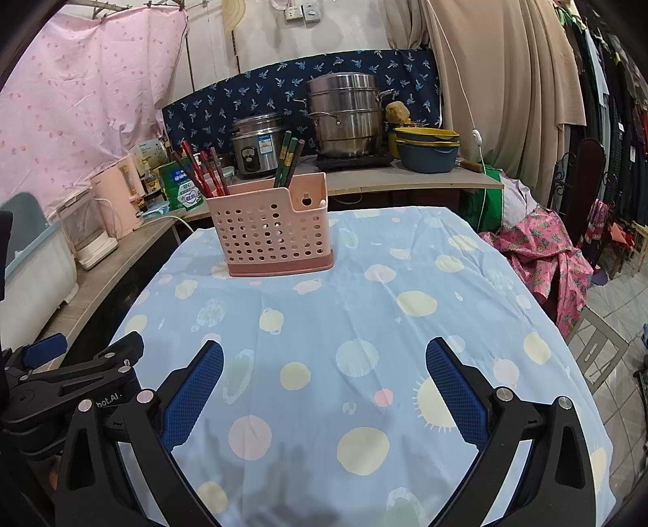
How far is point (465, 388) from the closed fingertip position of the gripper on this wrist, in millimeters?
75

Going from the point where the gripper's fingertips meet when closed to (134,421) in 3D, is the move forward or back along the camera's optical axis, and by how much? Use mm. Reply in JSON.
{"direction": "back", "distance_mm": 79}

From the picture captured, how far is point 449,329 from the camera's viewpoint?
269mm

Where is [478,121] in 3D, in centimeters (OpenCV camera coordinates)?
(71.6, -70.7, 85.6)

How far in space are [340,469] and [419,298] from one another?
0.231 metres

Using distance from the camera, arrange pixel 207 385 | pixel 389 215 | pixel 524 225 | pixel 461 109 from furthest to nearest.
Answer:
pixel 461 109 → pixel 524 225 → pixel 389 215 → pixel 207 385

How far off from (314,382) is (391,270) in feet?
0.693

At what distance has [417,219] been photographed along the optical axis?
52.0 centimetres

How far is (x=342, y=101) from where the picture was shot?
0.699m

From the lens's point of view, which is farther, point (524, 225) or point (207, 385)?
point (524, 225)

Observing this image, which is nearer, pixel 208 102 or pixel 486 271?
pixel 486 271

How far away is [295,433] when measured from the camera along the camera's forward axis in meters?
0.198

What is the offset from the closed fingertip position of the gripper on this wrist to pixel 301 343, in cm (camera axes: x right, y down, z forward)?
(-3.0, 4.6, 15.7)

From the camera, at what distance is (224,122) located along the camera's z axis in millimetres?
1040

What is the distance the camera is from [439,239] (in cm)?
44.3

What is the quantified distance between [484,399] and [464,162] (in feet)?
3.238

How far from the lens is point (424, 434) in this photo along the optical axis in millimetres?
179

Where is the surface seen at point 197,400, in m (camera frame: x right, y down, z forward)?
(-0.051, 0.051, 0.081)

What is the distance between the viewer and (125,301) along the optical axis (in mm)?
550

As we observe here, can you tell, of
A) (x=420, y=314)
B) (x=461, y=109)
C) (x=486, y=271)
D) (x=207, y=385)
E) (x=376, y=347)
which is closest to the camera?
(x=207, y=385)

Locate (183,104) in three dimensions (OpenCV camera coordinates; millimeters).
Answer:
(-750, -883, 944)

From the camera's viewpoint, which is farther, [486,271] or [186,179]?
[186,179]

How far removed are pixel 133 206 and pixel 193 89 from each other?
0.876 meters

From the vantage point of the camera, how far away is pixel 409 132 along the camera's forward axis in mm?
684

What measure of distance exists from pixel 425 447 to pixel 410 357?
10.2 cm

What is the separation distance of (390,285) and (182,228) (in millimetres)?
749

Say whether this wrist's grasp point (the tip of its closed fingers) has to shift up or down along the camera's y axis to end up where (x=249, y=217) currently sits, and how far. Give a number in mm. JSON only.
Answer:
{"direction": "up", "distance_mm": 118}
